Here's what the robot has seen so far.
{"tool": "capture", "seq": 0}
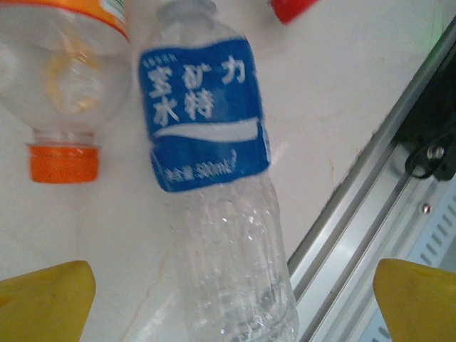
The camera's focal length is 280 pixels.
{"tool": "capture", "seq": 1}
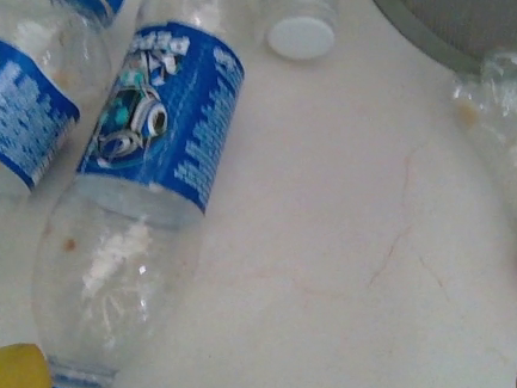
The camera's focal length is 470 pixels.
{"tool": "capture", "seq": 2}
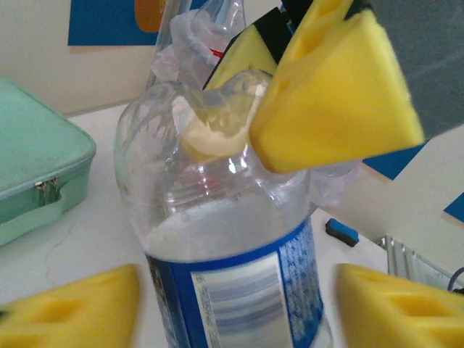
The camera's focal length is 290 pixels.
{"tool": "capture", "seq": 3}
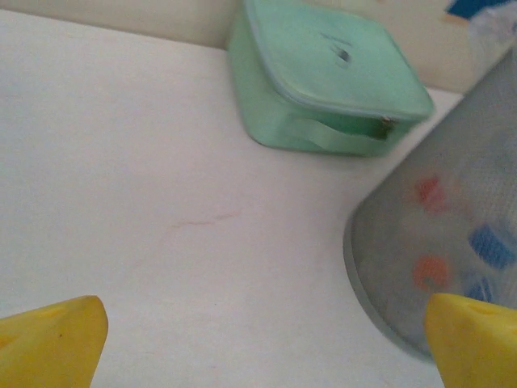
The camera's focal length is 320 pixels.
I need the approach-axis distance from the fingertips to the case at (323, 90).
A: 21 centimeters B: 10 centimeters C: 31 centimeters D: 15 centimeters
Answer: C
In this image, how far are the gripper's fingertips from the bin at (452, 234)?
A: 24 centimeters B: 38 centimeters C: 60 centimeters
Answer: A
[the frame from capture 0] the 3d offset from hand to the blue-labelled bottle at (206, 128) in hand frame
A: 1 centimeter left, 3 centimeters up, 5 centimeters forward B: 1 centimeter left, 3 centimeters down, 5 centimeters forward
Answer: A
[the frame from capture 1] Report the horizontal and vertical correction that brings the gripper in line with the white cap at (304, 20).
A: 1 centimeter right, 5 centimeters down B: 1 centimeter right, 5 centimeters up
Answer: B
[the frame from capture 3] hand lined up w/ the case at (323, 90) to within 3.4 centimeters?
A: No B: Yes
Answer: A
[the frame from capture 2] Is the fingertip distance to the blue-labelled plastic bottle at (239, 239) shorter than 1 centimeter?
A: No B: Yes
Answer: A
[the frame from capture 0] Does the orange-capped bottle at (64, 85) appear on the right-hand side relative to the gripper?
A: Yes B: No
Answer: B
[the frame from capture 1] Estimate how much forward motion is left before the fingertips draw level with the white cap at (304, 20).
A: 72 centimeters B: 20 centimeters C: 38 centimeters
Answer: B
